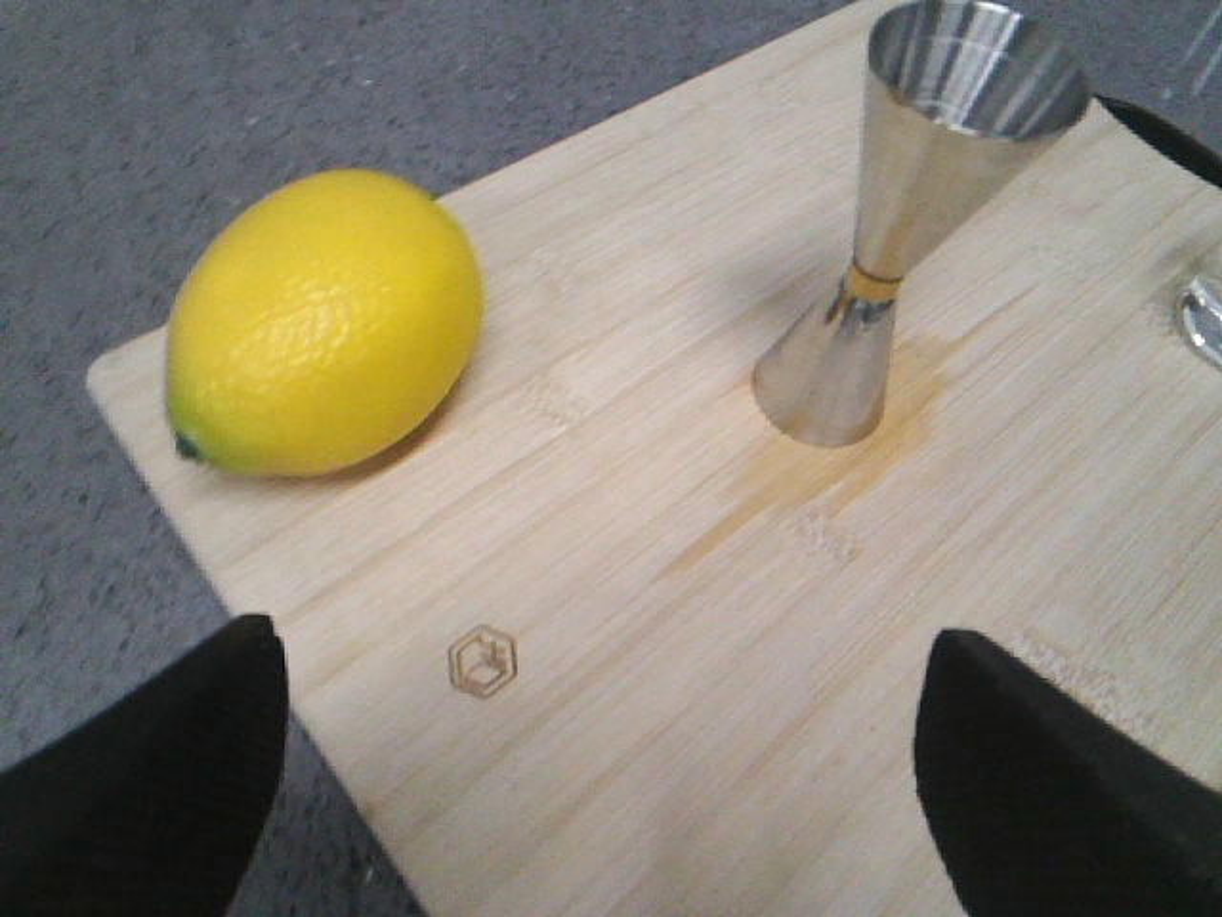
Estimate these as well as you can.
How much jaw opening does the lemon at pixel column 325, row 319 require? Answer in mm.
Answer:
72 millimetres
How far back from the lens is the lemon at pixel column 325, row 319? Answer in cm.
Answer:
21.1 centimetres
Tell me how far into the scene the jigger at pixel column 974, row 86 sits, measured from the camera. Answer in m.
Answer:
0.214 metres
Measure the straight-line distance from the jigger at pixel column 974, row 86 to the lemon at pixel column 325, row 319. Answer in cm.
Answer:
15.5 centimetres
